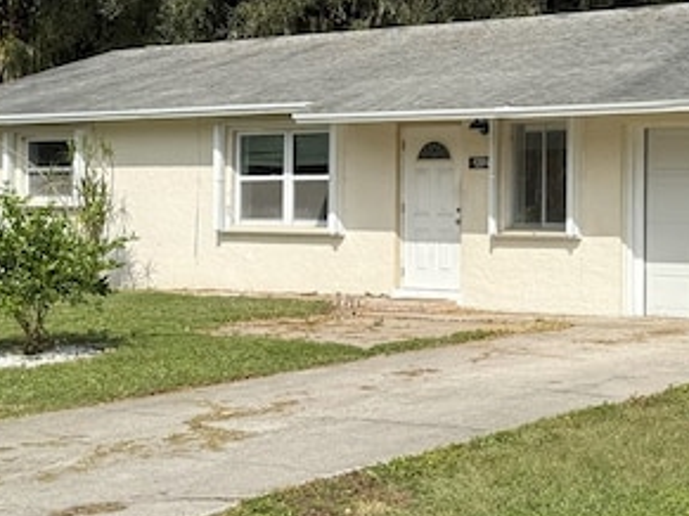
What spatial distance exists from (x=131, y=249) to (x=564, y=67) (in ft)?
23.9

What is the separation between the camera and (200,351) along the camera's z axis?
1146 centimetres

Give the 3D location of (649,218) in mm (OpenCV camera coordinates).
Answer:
(3447, -432, 13967)

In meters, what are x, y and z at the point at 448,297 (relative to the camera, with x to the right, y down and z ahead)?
(1.31, 0.49, 15.89)

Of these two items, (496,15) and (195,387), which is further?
(496,15)

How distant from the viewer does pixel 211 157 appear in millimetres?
18186

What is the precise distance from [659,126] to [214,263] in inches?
279

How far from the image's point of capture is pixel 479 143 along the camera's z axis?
50.9 ft

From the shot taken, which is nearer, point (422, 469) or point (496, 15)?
point (422, 469)

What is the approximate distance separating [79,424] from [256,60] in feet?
43.7

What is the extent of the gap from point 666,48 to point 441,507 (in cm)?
1062

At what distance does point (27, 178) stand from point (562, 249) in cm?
983

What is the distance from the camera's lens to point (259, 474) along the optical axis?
6897 mm

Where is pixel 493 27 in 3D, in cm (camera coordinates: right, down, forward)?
(231, -359, 1929)

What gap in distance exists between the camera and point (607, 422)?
8.12m

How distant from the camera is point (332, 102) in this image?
1633 centimetres

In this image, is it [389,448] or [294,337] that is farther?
[294,337]

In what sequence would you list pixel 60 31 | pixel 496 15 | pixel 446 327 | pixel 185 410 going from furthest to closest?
pixel 60 31, pixel 496 15, pixel 446 327, pixel 185 410

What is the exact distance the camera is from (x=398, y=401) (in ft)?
29.9

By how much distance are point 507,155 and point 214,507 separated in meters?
9.60

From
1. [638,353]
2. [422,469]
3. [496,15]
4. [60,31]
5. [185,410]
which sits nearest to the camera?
[422,469]

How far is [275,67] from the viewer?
20.0m

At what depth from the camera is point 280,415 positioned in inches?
341
